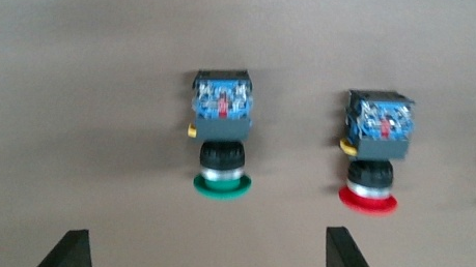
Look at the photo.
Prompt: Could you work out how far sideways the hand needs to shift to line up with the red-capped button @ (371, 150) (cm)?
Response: Right 9.7 cm

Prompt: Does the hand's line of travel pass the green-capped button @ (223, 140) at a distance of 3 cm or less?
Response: Yes

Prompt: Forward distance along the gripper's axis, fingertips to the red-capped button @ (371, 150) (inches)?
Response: Approximately 3.4 in

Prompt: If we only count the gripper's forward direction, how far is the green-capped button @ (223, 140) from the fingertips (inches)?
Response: Approximately 3.6 in

